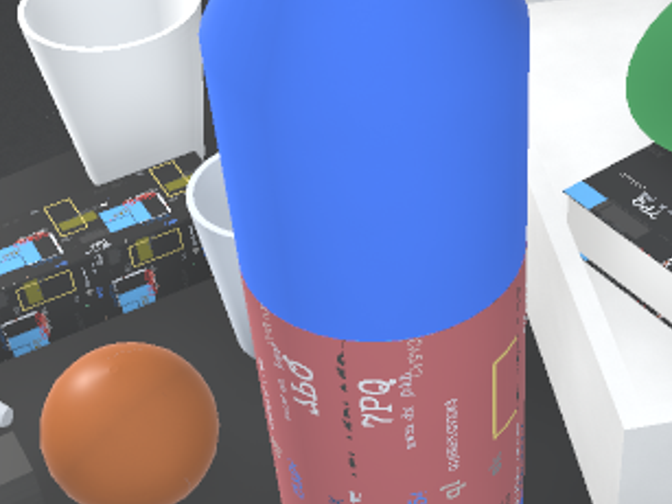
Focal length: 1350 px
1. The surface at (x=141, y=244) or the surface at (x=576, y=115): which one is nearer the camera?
Looks like the surface at (x=141, y=244).
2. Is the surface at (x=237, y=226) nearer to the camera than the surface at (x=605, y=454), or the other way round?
The surface at (x=237, y=226) is closer.
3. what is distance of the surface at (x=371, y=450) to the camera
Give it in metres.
That's 0.411 m.
